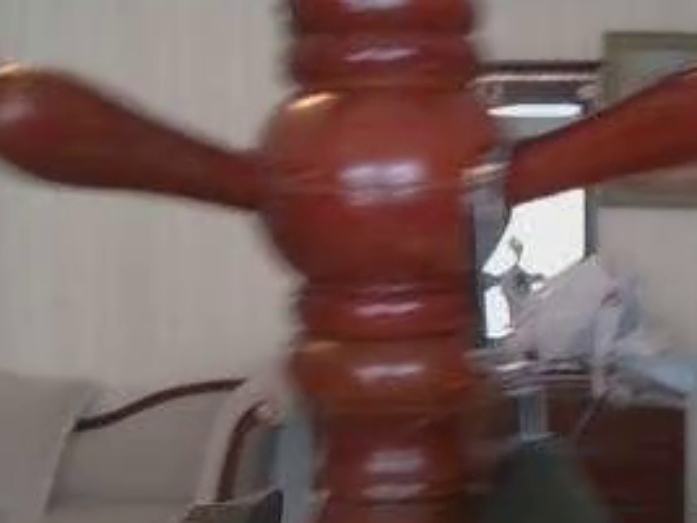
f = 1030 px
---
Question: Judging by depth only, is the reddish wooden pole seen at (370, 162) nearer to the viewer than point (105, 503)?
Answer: Yep

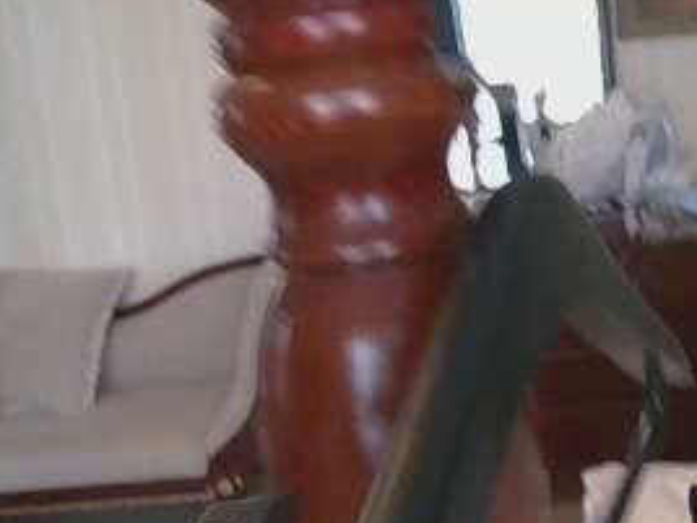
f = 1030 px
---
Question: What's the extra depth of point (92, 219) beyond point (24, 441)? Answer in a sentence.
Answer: With point (24, 441) set to zero depth, point (92, 219) sits at 0.51 meters.

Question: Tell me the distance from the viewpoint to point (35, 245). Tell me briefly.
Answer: The scene depth at point (35, 245) is 3.71 meters.

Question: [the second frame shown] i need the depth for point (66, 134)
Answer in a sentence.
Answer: The distance from the camera to point (66, 134) comes out to 3.63 meters.

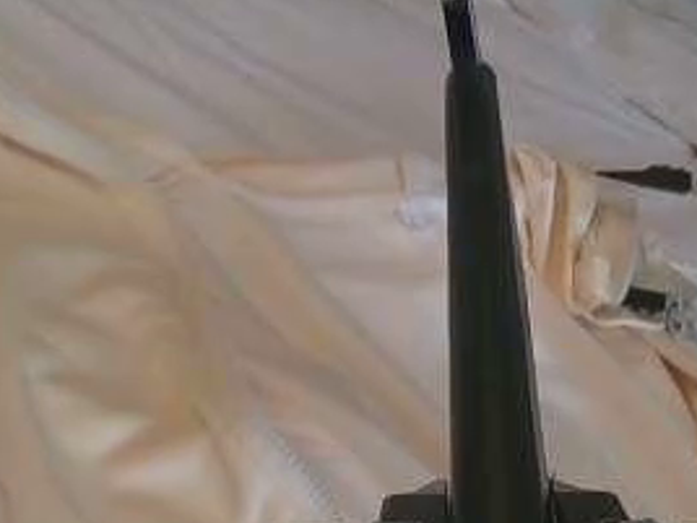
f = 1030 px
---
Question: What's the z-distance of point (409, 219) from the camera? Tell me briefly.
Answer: In camera coordinates, point (409, 219) has a depth of 0.57 meters.

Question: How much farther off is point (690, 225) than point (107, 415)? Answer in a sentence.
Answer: Along the depth axis, point (690, 225) lies beyond point (107, 415) by 0.49 meters.

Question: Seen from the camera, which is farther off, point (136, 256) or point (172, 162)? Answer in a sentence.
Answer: Looking at point (136, 256) and point (172, 162), the one further back is point (172, 162).

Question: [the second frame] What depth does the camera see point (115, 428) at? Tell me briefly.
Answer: The distance from the camera to point (115, 428) is 3.18 meters.

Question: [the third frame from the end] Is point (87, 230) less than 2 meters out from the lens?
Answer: Nope

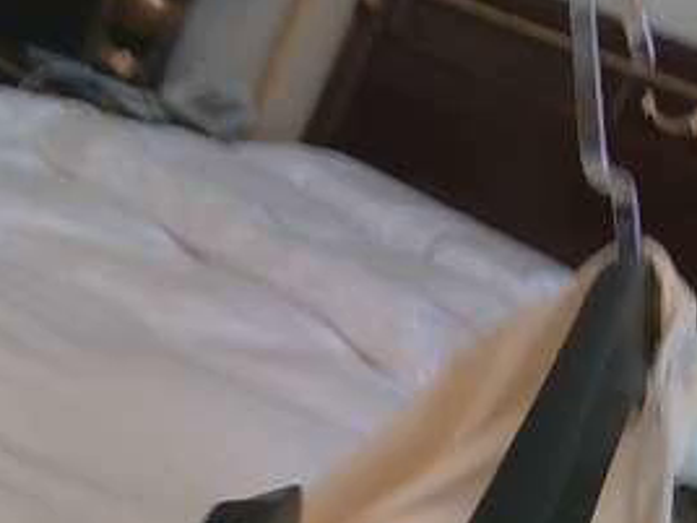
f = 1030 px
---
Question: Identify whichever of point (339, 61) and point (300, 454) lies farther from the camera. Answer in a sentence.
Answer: Of point (339, 61) and point (300, 454), the one farther from the camera is point (339, 61).

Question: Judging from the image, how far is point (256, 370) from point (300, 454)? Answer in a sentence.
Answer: The direct distance between point (256, 370) and point (300, 454) works out to 0.14 meters.

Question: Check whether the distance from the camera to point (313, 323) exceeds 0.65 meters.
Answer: Yep

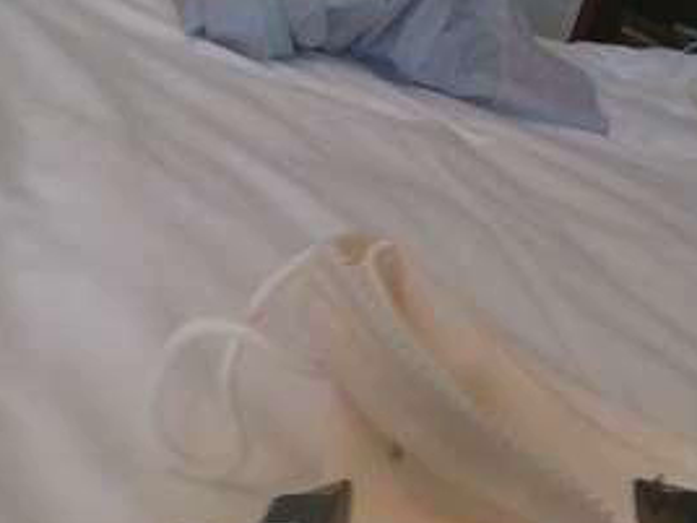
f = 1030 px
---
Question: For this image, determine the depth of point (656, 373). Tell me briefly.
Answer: Measured from the camera, point (656, 373) is 0.43 meters away.

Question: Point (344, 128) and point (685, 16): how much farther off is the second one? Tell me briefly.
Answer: Relative to point (344, 128), point (685, 16) is further back by 2.84 meters.

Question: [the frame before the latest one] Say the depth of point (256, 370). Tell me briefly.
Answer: The scene depth at point (256, 370) is 0.93 meters.

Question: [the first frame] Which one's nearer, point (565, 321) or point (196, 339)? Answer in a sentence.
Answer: Of point (196, 339) and point (565, 321), the one nearer the lens is point (565, 321).

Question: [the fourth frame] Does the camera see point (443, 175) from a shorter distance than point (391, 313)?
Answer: Nope

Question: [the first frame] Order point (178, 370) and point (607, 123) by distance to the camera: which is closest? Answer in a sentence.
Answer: Comparing point (178, 370) and point (607, 123), the smaller distance from the camera belongs to point (607, 123).

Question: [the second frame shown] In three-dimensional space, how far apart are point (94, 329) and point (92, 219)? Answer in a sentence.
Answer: In the real scene, point (94, 329) and point (92, 219) are separated by 0.40 meters, point to point.

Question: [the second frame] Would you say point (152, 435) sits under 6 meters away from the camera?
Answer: Yep

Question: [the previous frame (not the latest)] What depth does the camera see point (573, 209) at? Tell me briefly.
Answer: From the lens, point (573, 209) is about 2.14 meters away.

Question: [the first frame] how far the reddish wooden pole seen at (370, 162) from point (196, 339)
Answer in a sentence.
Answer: The direct distance between the reddish wooden pole seen at (370, 162) and point (196, 339) works out to 3.42 meters.

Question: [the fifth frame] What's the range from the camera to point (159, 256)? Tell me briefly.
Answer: The z-distance from the camera to point (159, 256) is 0.39 meters.

